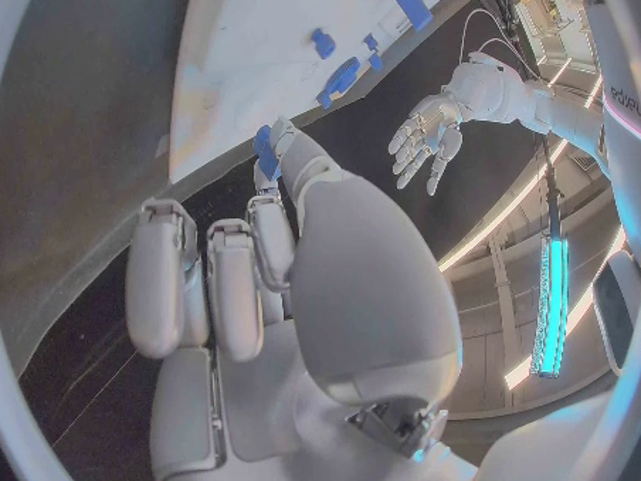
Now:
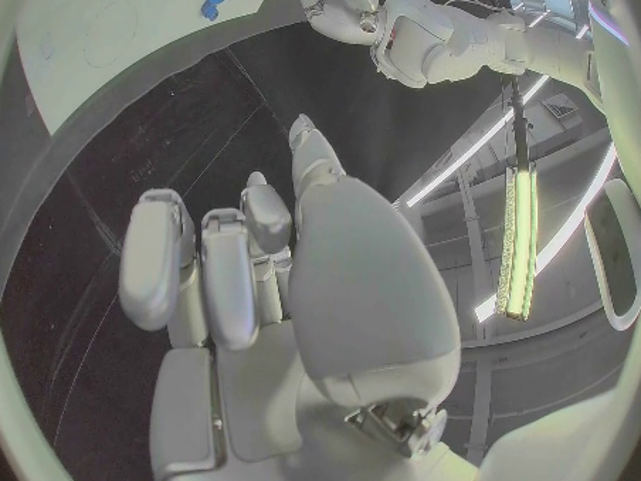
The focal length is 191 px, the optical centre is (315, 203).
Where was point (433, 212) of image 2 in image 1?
[463, 277]
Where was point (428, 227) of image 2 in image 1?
[458, 292]
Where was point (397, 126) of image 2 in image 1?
[437, 197]
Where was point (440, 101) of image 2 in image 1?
[477, 171]
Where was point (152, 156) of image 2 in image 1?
[212, 203]
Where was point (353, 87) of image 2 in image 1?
hidden
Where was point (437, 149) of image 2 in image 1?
[473, 218]
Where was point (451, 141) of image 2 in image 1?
[486, 209]
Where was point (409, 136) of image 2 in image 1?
[447, 206]
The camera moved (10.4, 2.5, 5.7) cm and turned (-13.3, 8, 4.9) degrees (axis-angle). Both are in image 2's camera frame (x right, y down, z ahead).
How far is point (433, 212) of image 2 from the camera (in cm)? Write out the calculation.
Match in image 1: (463, 277)
Lens distortion: too large to triangulate
Depth ≈ 291.8 cm
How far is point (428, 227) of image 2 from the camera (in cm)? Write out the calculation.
Match in image 1: (458, 292)
Lens distortion: too large to triangulate
Depth ≈ 287.4 cm
